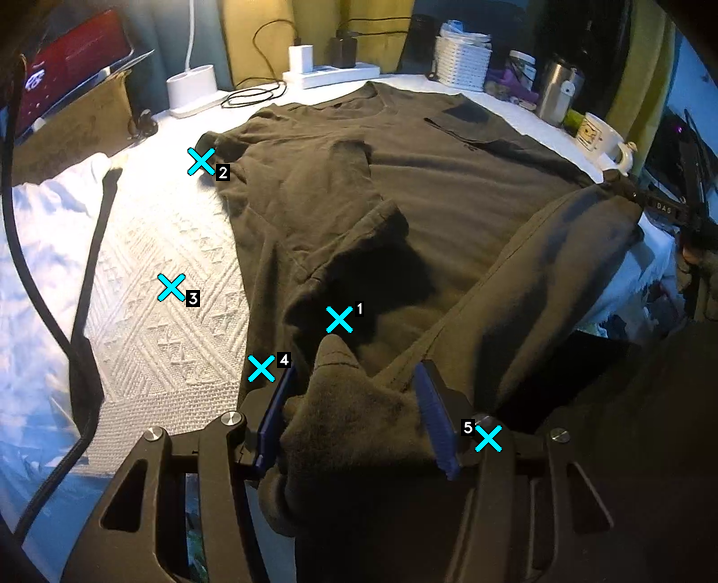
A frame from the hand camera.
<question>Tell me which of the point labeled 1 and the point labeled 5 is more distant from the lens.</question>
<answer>point labeled 1</answer>
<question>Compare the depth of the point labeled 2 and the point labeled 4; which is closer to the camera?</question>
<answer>point labeled 4</answer>
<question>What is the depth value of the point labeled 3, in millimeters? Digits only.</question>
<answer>158</answer>
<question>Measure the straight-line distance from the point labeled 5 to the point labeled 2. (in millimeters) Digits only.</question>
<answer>287</answer>
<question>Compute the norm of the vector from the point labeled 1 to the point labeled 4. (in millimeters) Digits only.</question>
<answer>48</answer>
